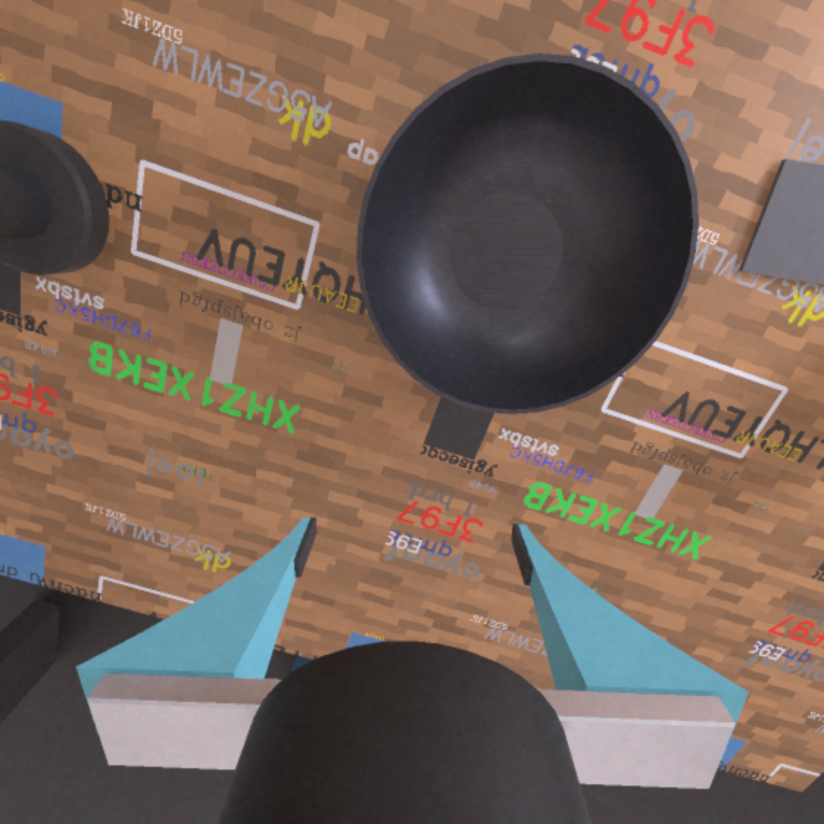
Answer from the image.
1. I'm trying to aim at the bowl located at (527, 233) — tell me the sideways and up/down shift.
7.1 cm right and 9.3 cm up
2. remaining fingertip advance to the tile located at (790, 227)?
19.3 cm
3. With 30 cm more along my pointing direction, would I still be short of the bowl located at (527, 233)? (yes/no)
no
